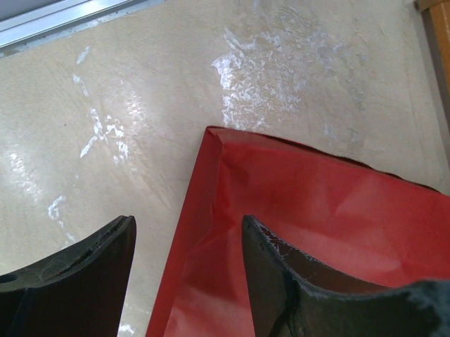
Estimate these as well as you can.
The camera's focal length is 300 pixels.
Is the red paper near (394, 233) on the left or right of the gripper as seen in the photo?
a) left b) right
b
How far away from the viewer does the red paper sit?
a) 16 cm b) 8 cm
a
